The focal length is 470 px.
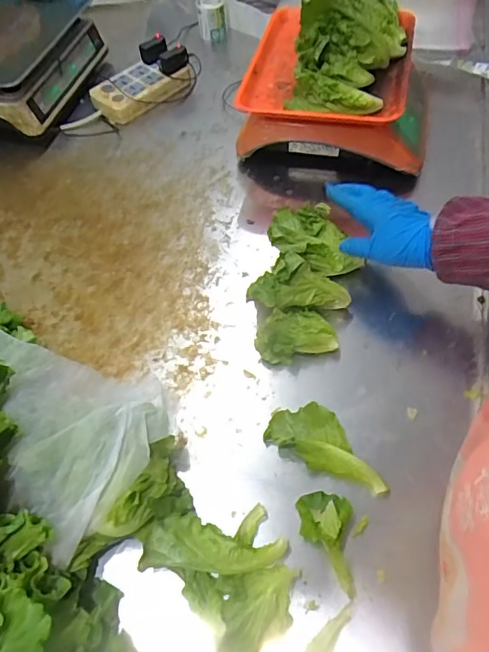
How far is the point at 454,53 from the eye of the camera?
889 millimetres

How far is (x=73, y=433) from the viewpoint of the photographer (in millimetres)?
445

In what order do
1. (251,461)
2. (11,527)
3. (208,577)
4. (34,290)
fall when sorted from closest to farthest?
(11,527) < (208,577) < (251,461) < (34,290)

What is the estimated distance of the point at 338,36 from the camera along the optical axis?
64.0cm

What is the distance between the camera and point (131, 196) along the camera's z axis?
76.1cm

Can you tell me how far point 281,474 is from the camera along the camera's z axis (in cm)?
50.7

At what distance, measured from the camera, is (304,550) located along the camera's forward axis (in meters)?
0.461

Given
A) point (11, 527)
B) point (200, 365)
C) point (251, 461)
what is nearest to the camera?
point (11, 527)

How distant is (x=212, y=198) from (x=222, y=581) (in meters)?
0.534

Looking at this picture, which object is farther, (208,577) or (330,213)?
(330,213)

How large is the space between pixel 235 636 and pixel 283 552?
0.083 m

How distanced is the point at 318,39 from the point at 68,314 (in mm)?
509

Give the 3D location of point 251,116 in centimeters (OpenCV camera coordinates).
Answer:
(1.0, -30.6, 68.3)

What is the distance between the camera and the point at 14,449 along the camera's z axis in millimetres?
432

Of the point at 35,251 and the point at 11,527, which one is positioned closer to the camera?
the point at 11,527

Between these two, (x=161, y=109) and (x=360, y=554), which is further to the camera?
(x=161, y=109)

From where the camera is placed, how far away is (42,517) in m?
0.421

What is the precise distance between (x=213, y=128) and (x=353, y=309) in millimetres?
444

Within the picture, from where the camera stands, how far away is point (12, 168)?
80.5 centimetres

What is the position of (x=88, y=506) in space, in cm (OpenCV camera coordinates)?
(-14.2, 16.4, 42.4)

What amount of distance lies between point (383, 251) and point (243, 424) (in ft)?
0.828

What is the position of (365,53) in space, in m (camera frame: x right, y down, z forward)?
(0.169, -0.383, 0.658)

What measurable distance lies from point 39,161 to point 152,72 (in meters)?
0.284
